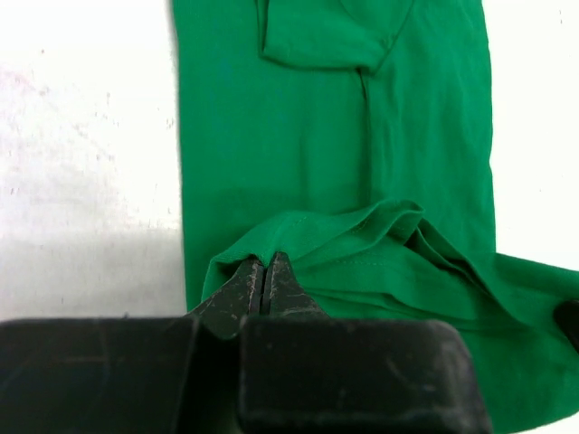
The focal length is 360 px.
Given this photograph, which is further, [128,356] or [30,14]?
[30,14]

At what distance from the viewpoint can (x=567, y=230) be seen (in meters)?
0.30

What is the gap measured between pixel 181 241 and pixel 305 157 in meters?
0.09

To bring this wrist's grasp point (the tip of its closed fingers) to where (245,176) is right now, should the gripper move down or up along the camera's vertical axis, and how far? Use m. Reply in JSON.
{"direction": "up", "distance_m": 0.042}

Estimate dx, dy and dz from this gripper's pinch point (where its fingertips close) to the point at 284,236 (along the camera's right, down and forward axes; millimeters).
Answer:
(6, -10, 1)

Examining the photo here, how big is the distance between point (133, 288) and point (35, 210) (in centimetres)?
6.1

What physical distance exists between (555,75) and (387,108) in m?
0.19

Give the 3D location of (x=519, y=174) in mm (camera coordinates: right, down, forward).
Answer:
(191, -37, 284)

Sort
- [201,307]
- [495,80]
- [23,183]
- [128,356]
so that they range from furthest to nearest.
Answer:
[495,80]
[23,183]
[201,307]
[128,356]

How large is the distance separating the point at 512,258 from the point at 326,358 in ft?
0.70

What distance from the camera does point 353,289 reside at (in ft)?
0.62

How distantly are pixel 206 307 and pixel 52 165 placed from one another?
143 millimetres

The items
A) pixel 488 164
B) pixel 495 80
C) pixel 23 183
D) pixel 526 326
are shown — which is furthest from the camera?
pixel 495 80

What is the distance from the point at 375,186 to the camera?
0.742 feet

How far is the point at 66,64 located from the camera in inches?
7.19

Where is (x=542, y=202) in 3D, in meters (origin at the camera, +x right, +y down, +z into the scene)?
(0.214, -0.015, 0.290)

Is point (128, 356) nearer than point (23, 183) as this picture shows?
Yes

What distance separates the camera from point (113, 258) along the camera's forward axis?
185 millimetres

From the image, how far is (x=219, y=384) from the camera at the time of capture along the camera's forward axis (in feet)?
0.19

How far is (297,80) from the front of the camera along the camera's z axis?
0.22 m

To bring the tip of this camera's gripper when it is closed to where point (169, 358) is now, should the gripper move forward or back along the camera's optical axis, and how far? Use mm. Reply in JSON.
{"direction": "back", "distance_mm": 115}

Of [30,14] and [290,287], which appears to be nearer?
[290,287]

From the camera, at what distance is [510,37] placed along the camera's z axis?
0.29 meters

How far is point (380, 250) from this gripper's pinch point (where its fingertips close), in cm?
7.4

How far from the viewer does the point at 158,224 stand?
19.2 centimetres

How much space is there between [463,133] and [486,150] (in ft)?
0.09

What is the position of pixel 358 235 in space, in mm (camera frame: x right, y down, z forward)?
(39, 8, 181)
